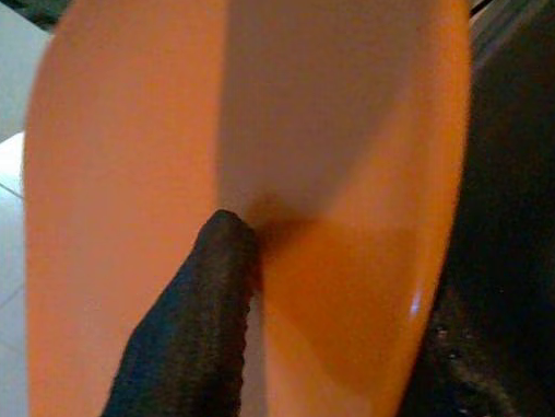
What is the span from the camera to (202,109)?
0.123 m

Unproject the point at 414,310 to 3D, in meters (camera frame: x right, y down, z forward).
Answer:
(0.020, 0.015, 0.062)

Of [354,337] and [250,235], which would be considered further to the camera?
[250,235]

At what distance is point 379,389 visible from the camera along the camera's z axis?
0.065 meters

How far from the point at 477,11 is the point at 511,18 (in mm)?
55

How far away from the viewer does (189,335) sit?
0.064 meters

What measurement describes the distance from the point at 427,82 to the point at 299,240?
4.2 centimetres

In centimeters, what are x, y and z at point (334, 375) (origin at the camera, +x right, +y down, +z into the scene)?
(1.0, 2.8, 7.5)

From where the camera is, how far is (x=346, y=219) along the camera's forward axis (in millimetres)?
79

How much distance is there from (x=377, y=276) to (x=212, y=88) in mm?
75

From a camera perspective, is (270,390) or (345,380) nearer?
(345,380)

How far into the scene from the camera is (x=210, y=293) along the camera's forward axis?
0.231 ft

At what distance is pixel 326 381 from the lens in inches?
3.03

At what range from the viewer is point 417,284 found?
0.062m

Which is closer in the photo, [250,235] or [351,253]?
[351,253]

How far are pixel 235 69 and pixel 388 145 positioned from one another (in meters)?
0.057

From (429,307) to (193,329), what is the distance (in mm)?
34

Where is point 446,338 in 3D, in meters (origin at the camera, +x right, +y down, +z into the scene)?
(0.024, 0.018, 0.061)

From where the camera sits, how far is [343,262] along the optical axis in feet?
0.256

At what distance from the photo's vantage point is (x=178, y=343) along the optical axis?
0.206 feet

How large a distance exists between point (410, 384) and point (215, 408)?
28 mm
